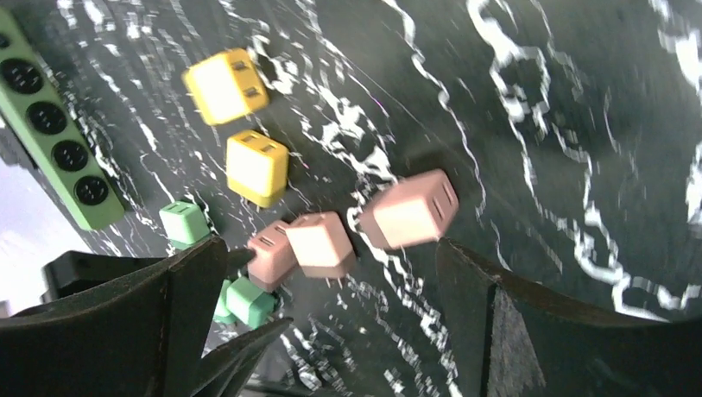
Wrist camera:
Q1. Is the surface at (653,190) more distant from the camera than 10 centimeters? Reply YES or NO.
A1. YES

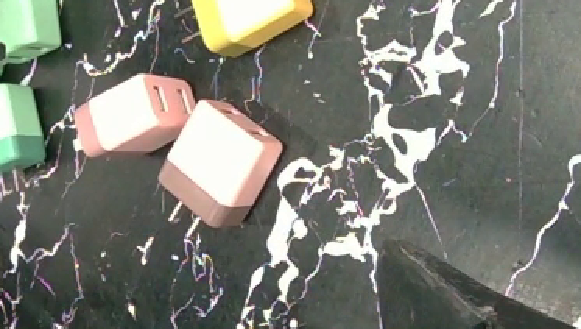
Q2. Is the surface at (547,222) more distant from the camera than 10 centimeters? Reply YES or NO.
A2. YES

